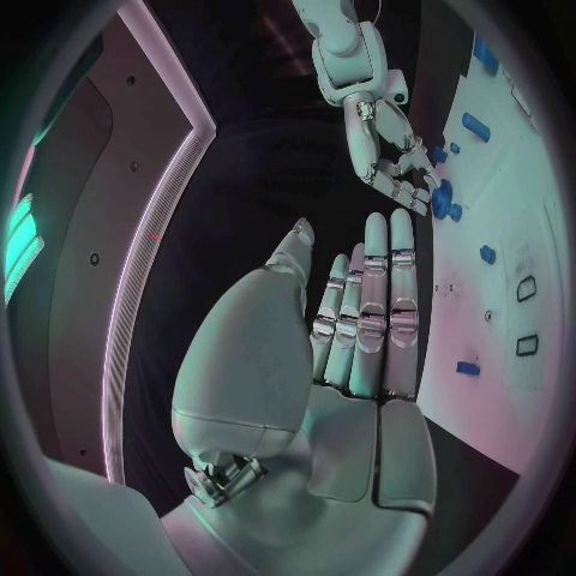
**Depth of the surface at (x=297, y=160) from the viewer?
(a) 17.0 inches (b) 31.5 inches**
b

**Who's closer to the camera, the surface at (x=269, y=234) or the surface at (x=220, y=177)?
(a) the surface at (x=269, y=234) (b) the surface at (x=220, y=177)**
a

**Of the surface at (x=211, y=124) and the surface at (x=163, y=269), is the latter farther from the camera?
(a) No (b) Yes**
a

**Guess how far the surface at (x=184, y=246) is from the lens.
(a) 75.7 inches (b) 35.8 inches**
b

